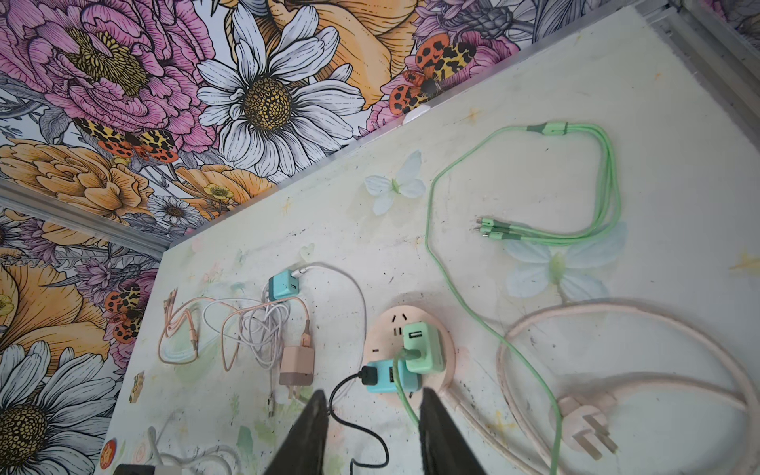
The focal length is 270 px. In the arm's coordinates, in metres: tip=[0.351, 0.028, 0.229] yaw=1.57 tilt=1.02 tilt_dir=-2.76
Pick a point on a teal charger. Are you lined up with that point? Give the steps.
Teal charger: pixel (385, 380)
Going straight down, the gripper lands at: (483, 392)
Error right in the picture ≈ -0.072 m
Error up in the picture ≈ 0.011 m
Picture right, in the arm's axes = (cos(yaw), sin(yaw)) = (cos(1.57), sin(1.57)) = (0.001, 1.000)
Picture up, in the arm's axes = (-sin(yaw), cos(yaw)) = (-1.000, 0.001)
Move = error right × picture right + error up × picture up = -0.072 × (0.001, 1.000) + 0.011 × (-1.000, 0.001) = (-0.011, -0.072) m
Target = tip + move = (0.351, 0.028) + (-0.011, -0.072) = (0.340, -0.044) m
Length of the move = √((-0.011)² + (-0.072)²) = 0.073 m
Lined up (within 0.02 m)? 0.073 ≥ 0.02, so no
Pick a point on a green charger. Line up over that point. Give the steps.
Green charger: pixel (423, 345)
Going straight down, the gripper lands at: (483, 392)
Error right in the picture ≈ -0.033 m
Error up in the picture ≈ 0.037 m
Picture right, in the arm's axes = (cos(yaw), sin(yaw)) = (cos(1.57), sin(1.57)) = (0.001, 1.000)
Picture up, in the arm's axes = (-sin(yaw), cos(yaw)) = (-1.000, 0.001)
Move = error right × picture right + error up × picture up = -0.033 × (0.001, 1.000) + 0.037 × (-1.000, 0.001) = (-0.037, -0.033) m
Target = tip + move = (0.351, 0.028) + (-0.037, -0.033) = (0.314, -0.005) m
Length of the move = √((-0.037)² + (-0.033)²) = 0.050 m
Lined up to begin with (within 0.02 m)? 0.050 ≥ 0.02, so no
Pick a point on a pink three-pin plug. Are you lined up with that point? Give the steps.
Pink three-pin plug: pixel (585, 423)
Going straight down, the gripper lands at: (483, 392)
Error right in the picture ≈ 0.077 m
Error up in the picture ≈ -0.020 m
Picture right, in the arm's axes = (cos(yaw), sin(yaw)) = (cos(1.57), sin(1.57)) = (0.001, 1.000)
Picture up, in the arm's axes = (-sin(yaw), cos(yaw)) = (-1.000, 0.001)
Move = error right × picture right + error up × picture up = 0.077 × (0.001, 1.000) + (-0.020) × (-1.000, 0.001) = (0.020, 0.077) m
Target = tip + move = (0.351, 0.028) + (0.020, 0.077) = (0.371, 0.105) m
Length of the move = √(0.020² + 0.077²) = 0.080 m
Lined up (within 0.02 m)? 0.080 ≥ 0.02, so no
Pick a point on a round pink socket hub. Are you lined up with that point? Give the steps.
Round pink socket hub: pixel (380, 333)
Going straight down, the gripper lands at: (483, 392)
Error right in the picture ≈ -0.101 m
Error up in the picture ≈ 0.060 m
Picture right, in the arm's axes = (cos(yaw), sin(yaw)) = (cos(1.57), sin(1.57)) = (0.001, 1.000)
Picture up, in the arm's axes = (-sin(yaw), cos(yaw)) = (-1.000, 0.001)
Move = error right × picture right + error up × picture up = -0.101 × (0.001, 1.000) + 0.060 × (-1.000, 0.001) = (-0.060, -0.101) m
Target = tip + move = (0.351, 0.028) + (-0.060, -0.101) = (0.291, -0.073) m
Length of the move = √((-0.060)² + (-0.101)²) = 0.117 m
Lined up (within 0.02 m)? 0.117 ≥ 0.02, so no
